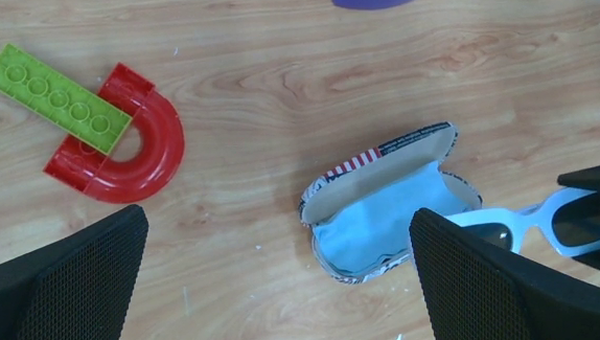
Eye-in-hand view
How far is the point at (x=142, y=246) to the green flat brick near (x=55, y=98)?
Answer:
About 21.4 cm
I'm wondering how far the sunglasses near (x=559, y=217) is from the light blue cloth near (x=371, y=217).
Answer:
About 15.4 cm
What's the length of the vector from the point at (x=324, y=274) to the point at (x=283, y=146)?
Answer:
About 11.6 cm
